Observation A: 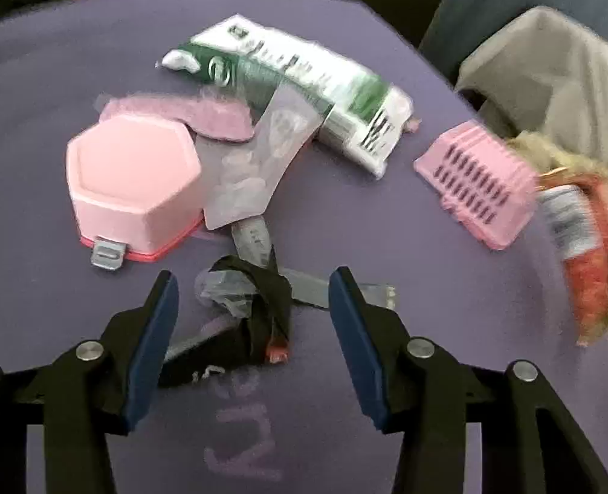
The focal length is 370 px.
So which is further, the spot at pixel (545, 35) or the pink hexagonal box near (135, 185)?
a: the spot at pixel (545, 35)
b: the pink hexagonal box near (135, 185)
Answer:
a
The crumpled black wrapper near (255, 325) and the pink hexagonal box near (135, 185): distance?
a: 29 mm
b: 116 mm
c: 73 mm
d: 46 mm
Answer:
c
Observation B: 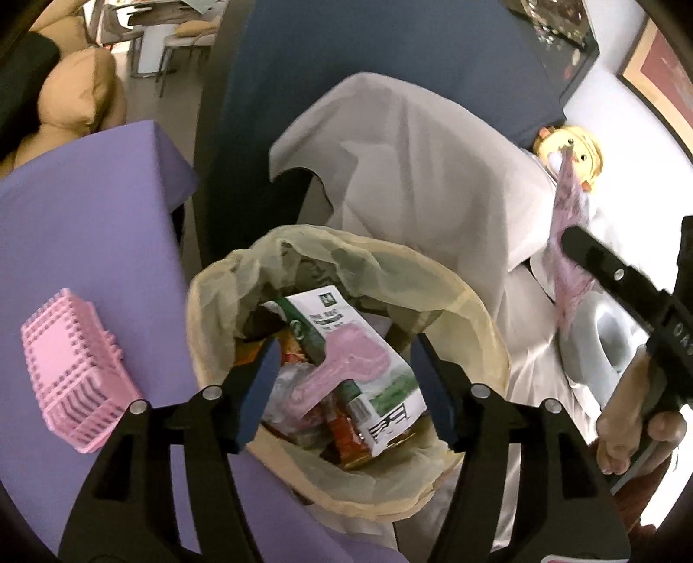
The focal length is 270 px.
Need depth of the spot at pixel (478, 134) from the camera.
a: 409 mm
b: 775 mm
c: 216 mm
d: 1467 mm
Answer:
c
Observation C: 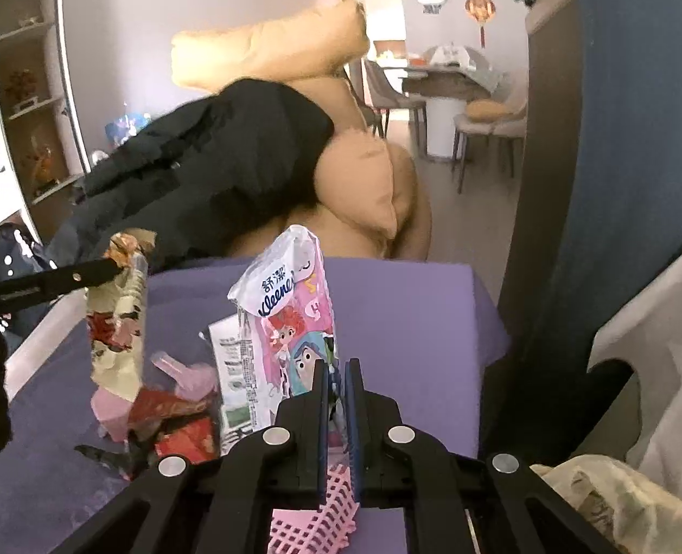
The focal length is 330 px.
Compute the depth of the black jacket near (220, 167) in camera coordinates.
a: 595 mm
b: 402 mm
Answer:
a
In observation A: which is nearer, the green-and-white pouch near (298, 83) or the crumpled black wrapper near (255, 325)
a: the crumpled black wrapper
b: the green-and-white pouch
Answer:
a
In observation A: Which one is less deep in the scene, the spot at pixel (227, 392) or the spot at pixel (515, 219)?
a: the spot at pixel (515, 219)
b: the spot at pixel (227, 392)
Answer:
b
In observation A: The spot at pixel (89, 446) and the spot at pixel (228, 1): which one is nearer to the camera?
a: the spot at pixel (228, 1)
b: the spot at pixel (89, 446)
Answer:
b
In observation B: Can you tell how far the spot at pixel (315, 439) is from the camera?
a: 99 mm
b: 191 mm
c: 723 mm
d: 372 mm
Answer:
b
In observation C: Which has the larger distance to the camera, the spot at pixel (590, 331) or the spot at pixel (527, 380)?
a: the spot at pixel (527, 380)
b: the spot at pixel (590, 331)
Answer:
a
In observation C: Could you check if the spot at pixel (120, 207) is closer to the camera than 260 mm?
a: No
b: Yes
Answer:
a
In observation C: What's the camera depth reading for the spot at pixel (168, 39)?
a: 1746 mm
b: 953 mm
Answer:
a
